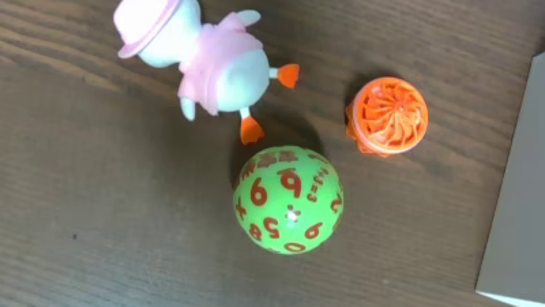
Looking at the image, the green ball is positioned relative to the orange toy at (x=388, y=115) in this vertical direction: down.
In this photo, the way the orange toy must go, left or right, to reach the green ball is left.
